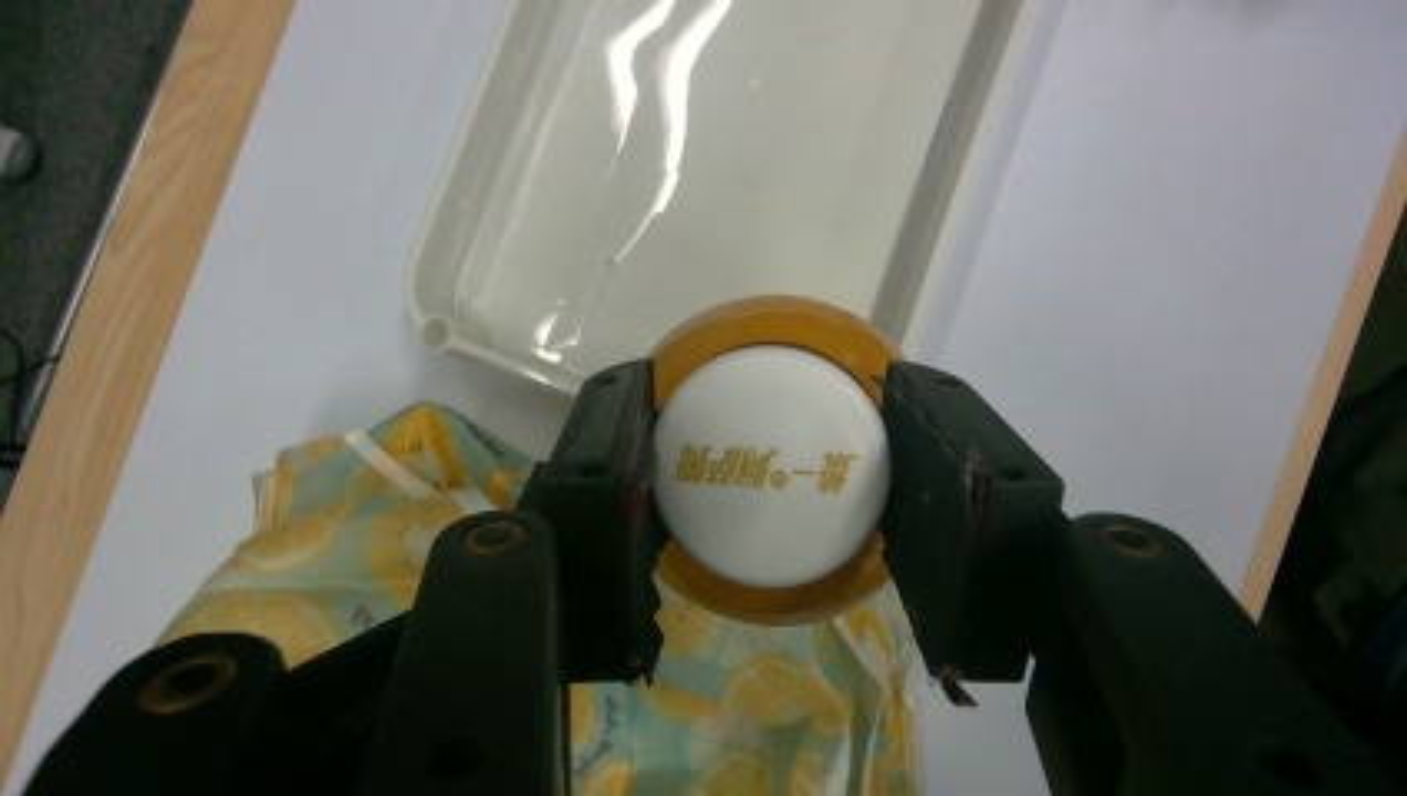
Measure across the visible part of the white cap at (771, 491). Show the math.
Real span ≈ 3.2 cm
Opposite edges: (771, 346), (771, 585)
Span in pixels = 585 − 346 = 239 px
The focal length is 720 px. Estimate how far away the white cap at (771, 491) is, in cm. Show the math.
Distance from the camera = focal length × real span ÷ span in pixels = 720 × 3.2 ÷ 239 = 9.6 cm
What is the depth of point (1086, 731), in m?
0.065
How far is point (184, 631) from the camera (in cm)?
22.6
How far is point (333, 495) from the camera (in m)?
0.267
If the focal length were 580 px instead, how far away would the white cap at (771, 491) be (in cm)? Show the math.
Distance from the camera = focal length × real span ÷ span in pixels = 580 × 3.2 ÷ 239 = 7.8 cm
